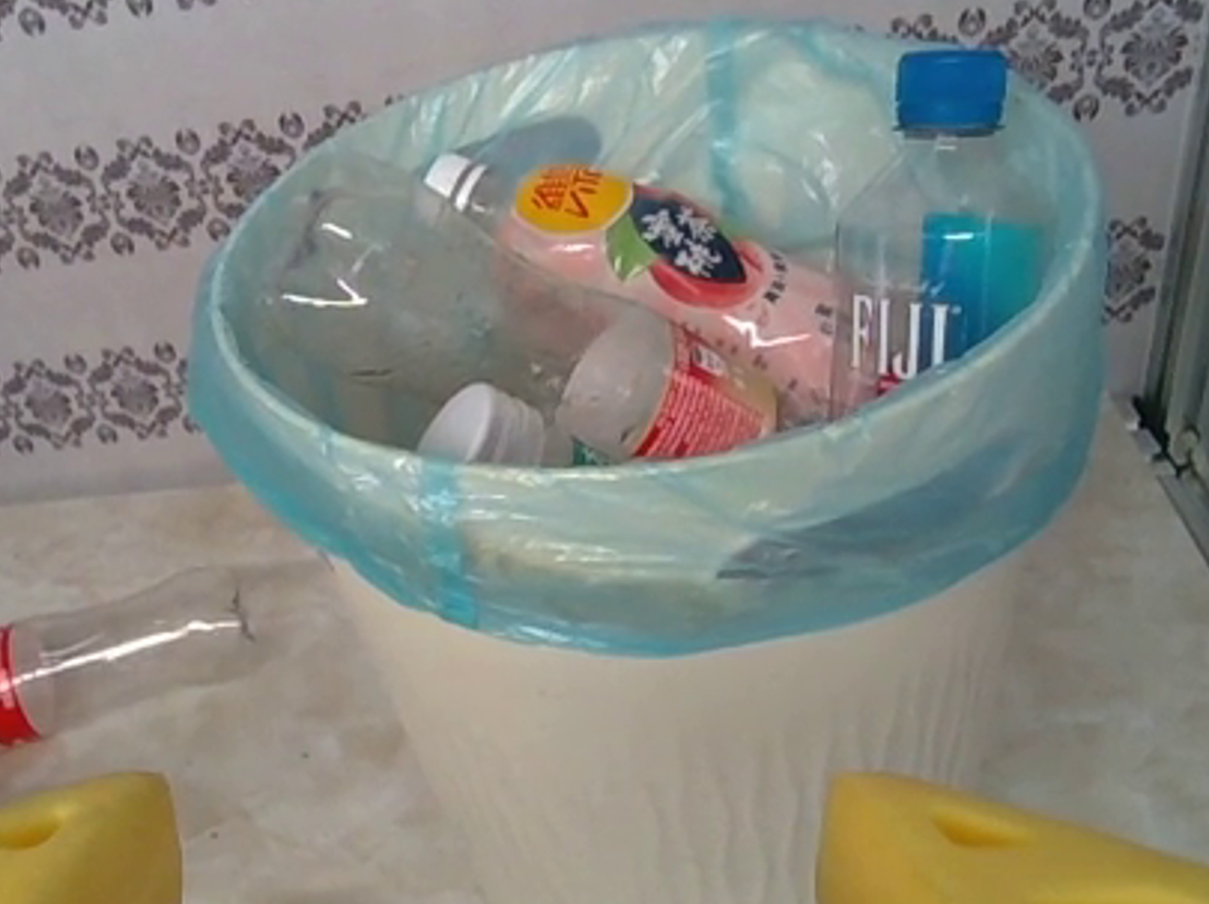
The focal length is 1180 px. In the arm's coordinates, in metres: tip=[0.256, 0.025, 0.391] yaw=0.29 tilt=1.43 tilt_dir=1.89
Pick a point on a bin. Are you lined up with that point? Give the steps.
Bin: at (673, 792)
Going straight down, the gripper lands: below the image
Error right in the image: about 0.013 m
Error up in the image: about 0.166 m
Image right, in the arm's axes = (cos(yaw), sin(yaw)) = (cos(0.29), sin(0.29)) = (0.958, 0.286)
Image up, in the arm's axes = (-sin(yaw), cos(yaw)) = (-0.286, 0.958)
Move = error right * image right + error up * image up = 0.013 * (0.958, 0.286) + 0.166 * (-0.286, 0.958) = (-0.035, 0.163) m
New position = tip + move = (0.256, 0.025) + (-0.035, 0.163) = (0.221, 0.188) m
Length of the move = sqrt((-0.035)^2 + 0.163^2) = 0.167 m
Lined up (within 0.02 m)? 0.167 >= 0.02, so no
